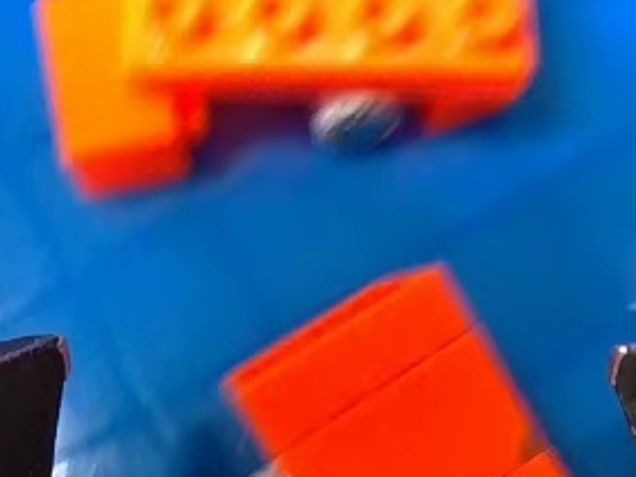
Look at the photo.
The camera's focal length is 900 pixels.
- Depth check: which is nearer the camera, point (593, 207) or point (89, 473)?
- Closer: point (89, 473)
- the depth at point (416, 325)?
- Approximately 11.9 centimeters.
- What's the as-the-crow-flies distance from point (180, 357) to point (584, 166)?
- Around 7.6 centimeters.
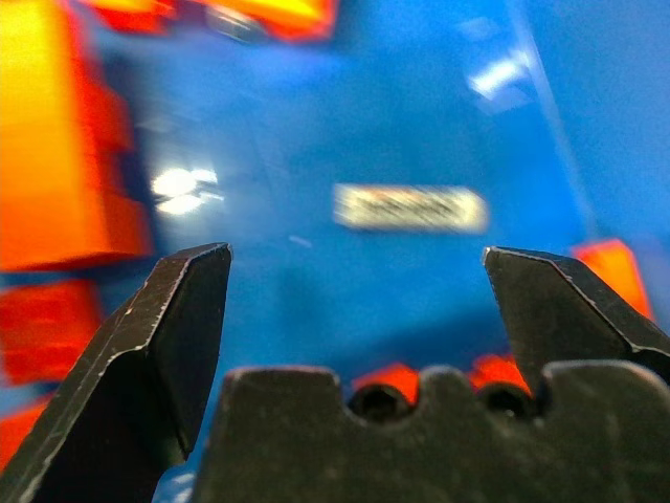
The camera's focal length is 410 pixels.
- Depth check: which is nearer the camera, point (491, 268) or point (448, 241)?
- Closer: point (491, 268)
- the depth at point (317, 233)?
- Approximately 13.1 centimeters.
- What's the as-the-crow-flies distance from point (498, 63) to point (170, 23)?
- Around 11.1 centimeters.
